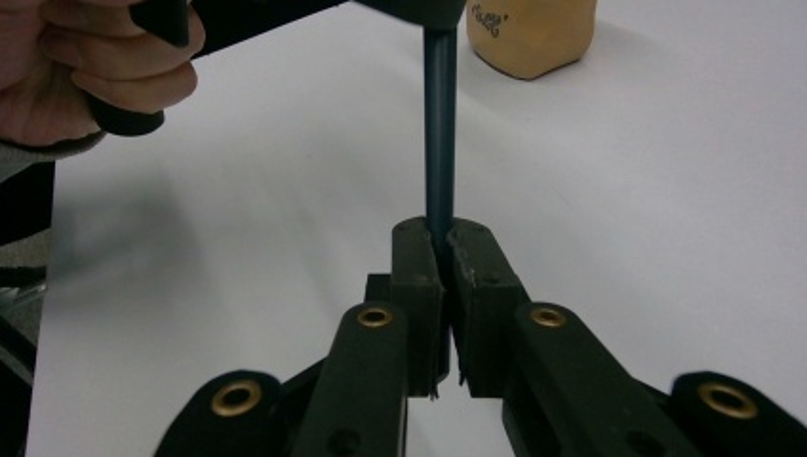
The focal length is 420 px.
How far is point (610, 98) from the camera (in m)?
0.238
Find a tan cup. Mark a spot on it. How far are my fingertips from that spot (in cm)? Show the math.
Where the fingertips would meet: pixel (435, 252), depth ≈ 11.2 cm
Tan cup: pixel (530, 35), depth ≈ 23.9 cm
Forward = object depth - fingertip depth = 23.9 - 11.2 = 12.7 cm
Right of the fingertips ≈ 6.5 cm
Down from the fingertips ≈ -11.9 cm
Distance = √(forward² + right² + down²) = √(12.7² + 6.5² + (-11.9)²) = 18.6 cm
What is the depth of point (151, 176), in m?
0.258
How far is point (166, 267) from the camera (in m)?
0.204
